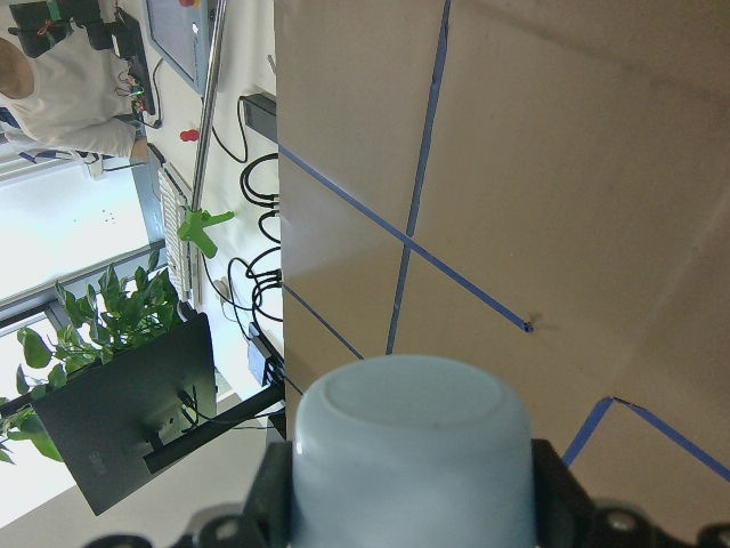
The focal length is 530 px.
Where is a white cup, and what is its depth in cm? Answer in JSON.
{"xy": [414, 456], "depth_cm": 10.6}
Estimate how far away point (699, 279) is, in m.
0.346
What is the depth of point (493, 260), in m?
0.478
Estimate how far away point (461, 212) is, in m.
0.484
